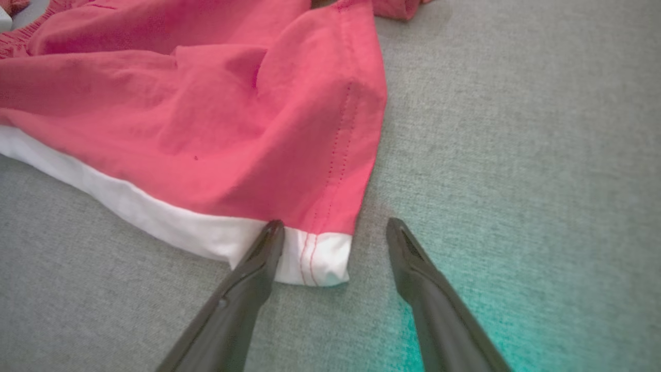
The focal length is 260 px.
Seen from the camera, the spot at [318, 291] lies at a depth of 10.0 cm.
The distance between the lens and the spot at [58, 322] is 11.3 cm.
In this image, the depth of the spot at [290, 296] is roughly 10.1 cm.
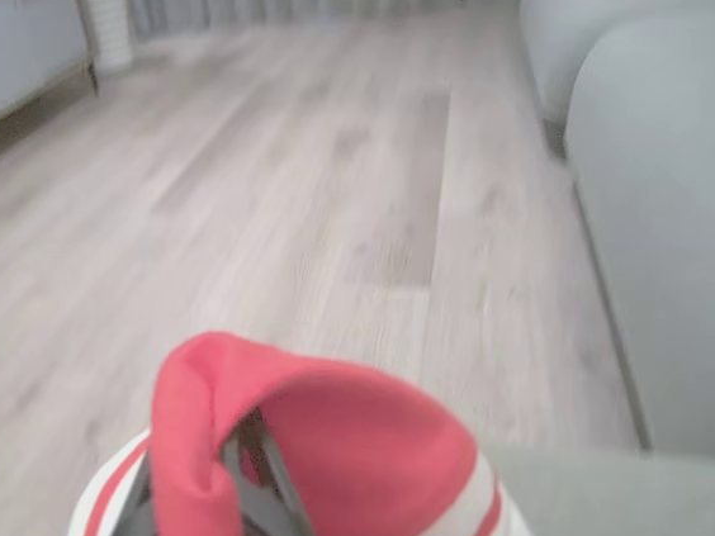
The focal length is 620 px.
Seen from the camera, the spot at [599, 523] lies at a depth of 33.6 cm.
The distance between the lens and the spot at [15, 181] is 184.2 cm.
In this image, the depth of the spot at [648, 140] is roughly 96.9 cm.
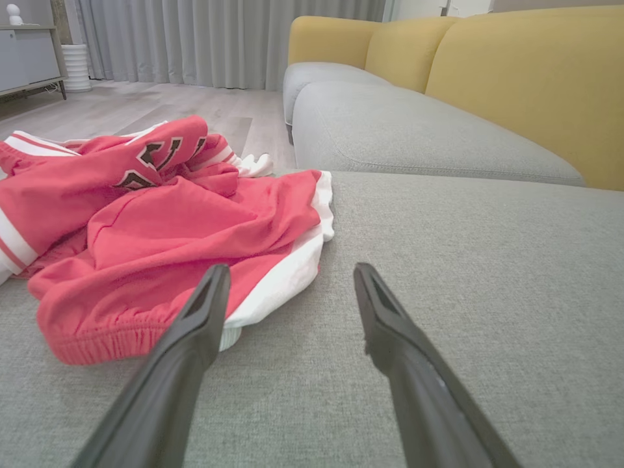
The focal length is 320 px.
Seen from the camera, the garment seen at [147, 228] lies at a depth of 19.6 cm.
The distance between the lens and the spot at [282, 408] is 14.8 cm.
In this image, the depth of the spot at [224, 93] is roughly 308.1 cm.
